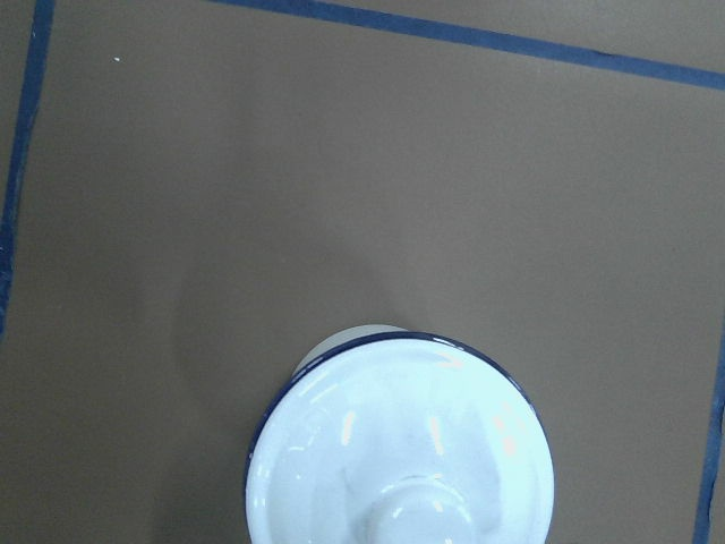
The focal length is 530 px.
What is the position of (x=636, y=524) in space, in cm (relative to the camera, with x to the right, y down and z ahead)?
(15.5, 14.2, 29.6)

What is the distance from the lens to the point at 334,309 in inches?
11.14

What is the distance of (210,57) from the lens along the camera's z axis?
0.911 feet

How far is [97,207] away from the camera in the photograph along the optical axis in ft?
0.90

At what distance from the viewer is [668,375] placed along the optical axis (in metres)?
0.30

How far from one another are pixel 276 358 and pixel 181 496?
3.47 inches

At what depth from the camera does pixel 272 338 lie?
281mm

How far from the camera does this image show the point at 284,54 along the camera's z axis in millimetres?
280

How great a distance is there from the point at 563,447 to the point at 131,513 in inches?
9.28

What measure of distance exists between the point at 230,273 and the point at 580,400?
0.672ft

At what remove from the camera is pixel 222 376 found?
0.28 metres

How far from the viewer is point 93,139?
27.4 cm

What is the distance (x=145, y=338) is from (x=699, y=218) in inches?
12.30

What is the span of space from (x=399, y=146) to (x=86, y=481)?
242 mm

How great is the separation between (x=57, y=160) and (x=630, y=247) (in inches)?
12.31

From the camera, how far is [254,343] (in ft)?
0.92

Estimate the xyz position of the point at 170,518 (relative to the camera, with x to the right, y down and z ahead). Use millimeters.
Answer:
(-101, 129, 277)

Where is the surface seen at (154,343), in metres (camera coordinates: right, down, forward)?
(-0.109, 0.037, 0.277)
